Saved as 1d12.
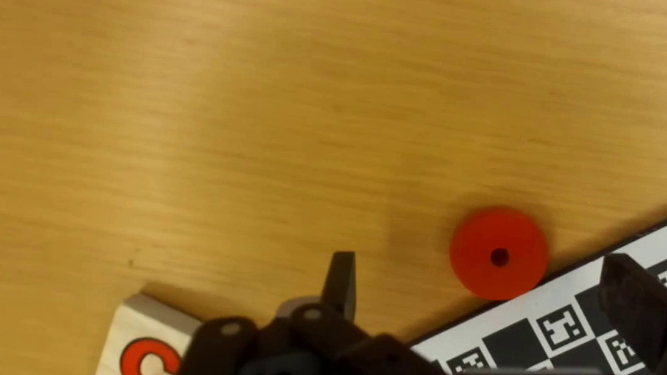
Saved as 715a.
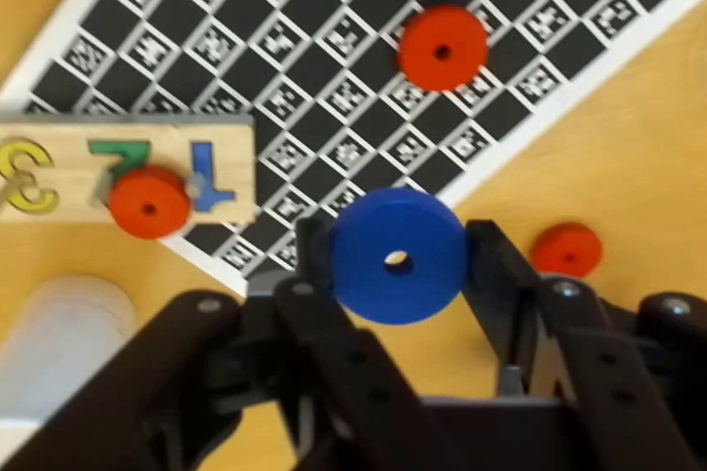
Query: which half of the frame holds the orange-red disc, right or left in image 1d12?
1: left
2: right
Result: 2: right
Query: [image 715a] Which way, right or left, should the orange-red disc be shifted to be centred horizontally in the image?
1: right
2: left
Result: 1: right
